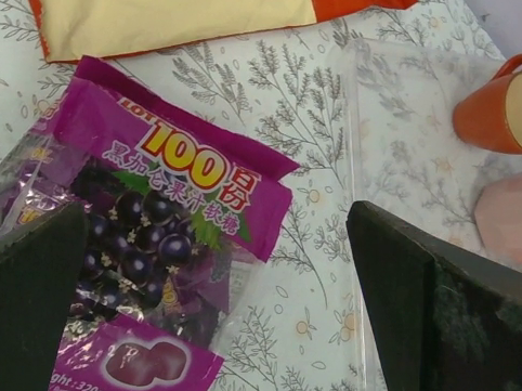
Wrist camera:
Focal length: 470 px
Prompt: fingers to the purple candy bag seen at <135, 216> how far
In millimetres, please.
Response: Right now, the purple candy bag seen at <135, 216> is 65 mm from the gripper tips.

